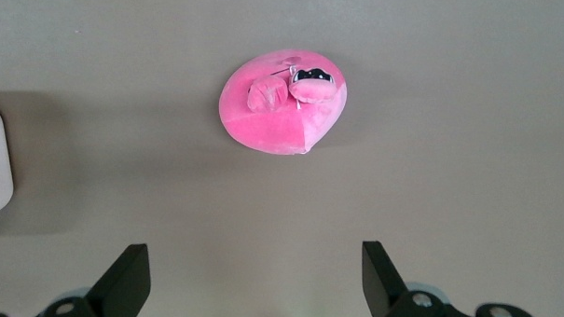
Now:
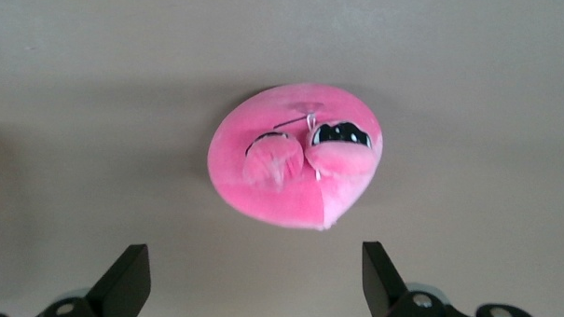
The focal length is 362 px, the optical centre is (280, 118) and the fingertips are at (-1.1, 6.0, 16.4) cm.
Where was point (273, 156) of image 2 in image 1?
[267, 86]
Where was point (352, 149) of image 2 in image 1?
[319, 83]
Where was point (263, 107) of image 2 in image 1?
[259, 64]
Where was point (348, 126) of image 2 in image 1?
[317, 70]
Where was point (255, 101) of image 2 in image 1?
[253, 61]
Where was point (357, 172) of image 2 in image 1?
[323, 96]
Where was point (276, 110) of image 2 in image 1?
[268, 65]
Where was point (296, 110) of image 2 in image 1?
[282, 64]
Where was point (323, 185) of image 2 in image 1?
[303, 113]
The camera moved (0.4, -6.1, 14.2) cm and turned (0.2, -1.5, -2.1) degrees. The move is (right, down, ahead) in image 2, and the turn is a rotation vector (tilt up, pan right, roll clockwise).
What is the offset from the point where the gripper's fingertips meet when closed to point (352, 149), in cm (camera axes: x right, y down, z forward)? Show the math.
In image 1: (319, 83)
Lens distortion: small
With the camera's turn undone = (319, 83) rotated by (-0.2, 1.5, 2.1) degrees = (330, 86)
Shift in y = 86 - 149 = -63 px
Pixels from centre = 86 - 118 = -32 px
Depth = (focal length * move down - pixels from centre * move ahead) / shift = (362 * (-6.1) - (-32) * 14.2) / (-63) = (-2208.2 - (-454.4)) / (-63) = -1753.8 / (-63) = 27.8 cm
Right of the camera = (x - centre x) * depth / focal length = (352 - 280) * 27.8 / 362 = 5.5 cm
Down from the camera = (y - centre y) * depth / focal length = (149 - 118) * 27.8 / 362 = 2.4 cm
Offset = (right, down, depth) - fingertips = (5.5, 2.4, 27.8) - (-1.1, 6.0, 16.4) = (6.6, -3.6, 11.4) cm
Between the fingers? no
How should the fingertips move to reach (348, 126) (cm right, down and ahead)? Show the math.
In image 1: (317, 70)
Lens distortion: small
With the camera's turn undone = (317, 70) rotated by (-0.2, 1.5, 2.1) degrees = (328, 73)
Shift in y = 73 - 126 = -53 px
Pixels from centre = 73 - 118 = -45 px
Depth = (focal length * move down - pixels from centre * move ahead) / shift = (362 * (-6.1) - (-45) * 14.2) / (-53) = (-2208.2 - (-639)) / (-53) = -1569.2 / (-53) = 29.6 cm
Right of the camera = (x - centre x) * depth / focal length = (348 - 280) * 29.6 / 362 = 5.6 cm
Down from the camera = (y - centre y) * depth / focal length = (126 - 118) * 29.6 / 362 = 0.7 cm
Offset = (right, down, depth) - fingertips = (5.6, 0.7, 29.6) - (-1.1, 6.0, 16.4) = (6.7, -5.3, 13.2) cm
Between the fingers? no
